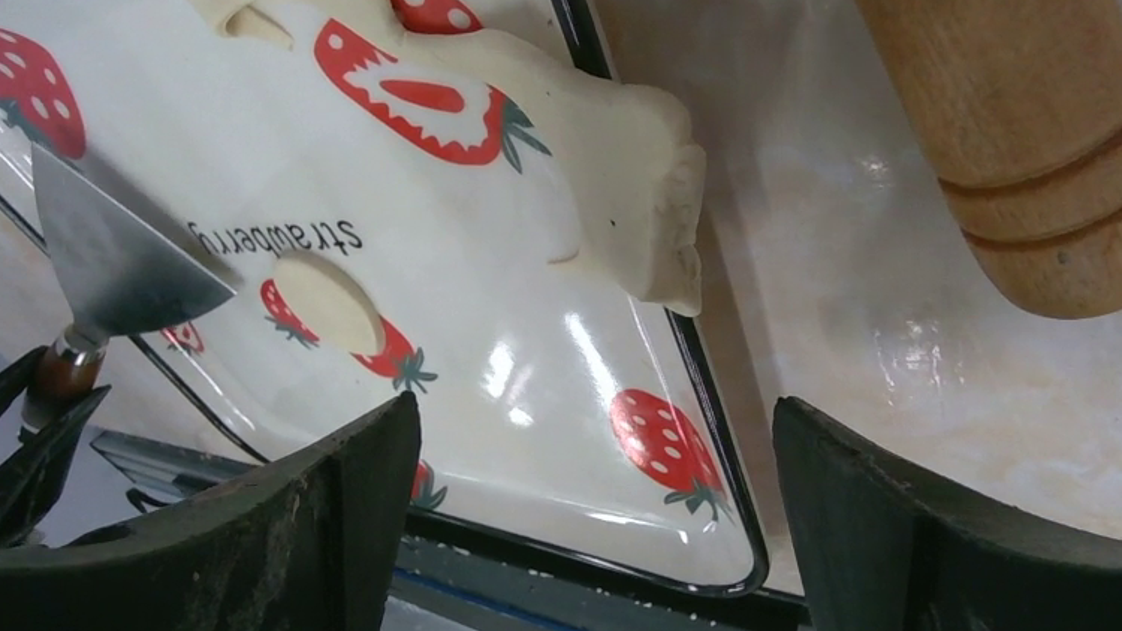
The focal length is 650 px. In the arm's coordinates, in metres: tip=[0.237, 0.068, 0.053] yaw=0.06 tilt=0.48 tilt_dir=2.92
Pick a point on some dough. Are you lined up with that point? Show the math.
Dough: at (606, 159)
Where the gripper would land: (665, 304)
Gap right in the picture ≈ -0.005 m
Gap up in the picture ≈ 0.055 m
Picture right, in the arm's axes = (cos(yaw), sin(yaw)) = (cos(0.06), sin(0.06)) = (0.998, 0.060)
Picture up, in the arm's axes = (-sin(yaw), cos(yaw)) = (-0.060, 0.998)
Move = gap right × picture right + gap up × picture up = -0.005 × (0.998, 0.060) + 0.055 × (-0.060, 0.998) = (-0.008, 0.055) m
Target = tip + move = (0.237, 0.068) + (-0.008, 0.055) = (0.229, 0.123) m
Distance to move = √((-0.008)² + 0.055²) = 0.056 m
Lined up (within 0.02 m)? 0.056 ≥ 0.02, so no
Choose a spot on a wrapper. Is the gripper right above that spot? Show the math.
Wrapper: at (328, 299)
Where the gripper would land: (665, 304)
Gap right in the picture ≈ -0.136 m
Gap up in the picture ≈ -0.049 m
Picture right, in the arm's axes = (cos(yaw), sin(yaw)) = (cos(0.06), sin(0.06)) = (0.998, 0.060)
Picture up, in the arm's axes = (-sin(yaw), cos(yaw)) = (-0.060, 0.998)
Move = gap right × picture right + gap up × picture up = -0.136 × (0.998, 0.060) + (-0.049) × (-0.060, 0.998) = (-0.133, -0.057) m
Target = tip + move = (0.237, 0.068) + (-0.133, -0.057) = (0.104, 0.011) m
Distance to move = √((-0.133)² + (-0.057)²) = 0.145 m
Lined up (within 0.02 m)? 0.145 ≥ 0.02, so no
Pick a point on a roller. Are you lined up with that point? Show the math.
Roller: at (1027, 121)
Where the gripper would land: (665, 304)
Gap right in the picture ≈ 0.059 m
Gap up in the picture ≈ 0.079 m
Picture right, in the arm's axes = (cos(yaw), sin(yaw)) = (cos(0.06), sin(0.06)) = (0.998, 0.060)
Picture up, in the arm's axes = (-sin(yaw), cos(yaw)) = (-0.060, 0.998)
Move = gap right × picture right + gap up × picture up = 0.059 × (0.998, 0.060) + 0.079 × (-0.060, 0.998) = (0.054, 0.082) m
Target = tip + move = (0.237, 0.068) + (0.054, 0.082) = (0.291, 0.150) m
Distance to move = √(0.054² + 0.082²) = 0.098 m
Lined up (within 0.02 m)? 0.098 ≥ 0.02, so no
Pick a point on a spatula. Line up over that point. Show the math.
Spatula: at (115, 248)
Where the gripper would land: (665, 304)
Gap right in the picture ≈ -0.265 m
Gap up in the picture ≈ -0.061 m (as if seen from straight overhead; perspective puts the point's pixel above the landing spot)
Picture right, in the arm's axes = (cos(yaw), sin(yaw)) = (cos(0.06), sin(0.06)) = (0.998, 0.060)
Picture up, in the arm's axes = (-sin(yaw), cos(yaw)) = (-0.060, 0.998)
Move = gap right × picture right + gap up × picture up = -0.265 × (0.998, 0.060) + (-0.061) × (-0.060, 0.998) = (-0.261, -0.077) m
Target = tip + move = (0.237, 0.068) + (-0.261, -0.077) = (-0.024, -0.009) m
Distance to move = √((-0.261)² + (-0.077)²) = 0.272 m
Lined up to begin with (within 0.02 m)? 0.272 ≥ 0.02, so no
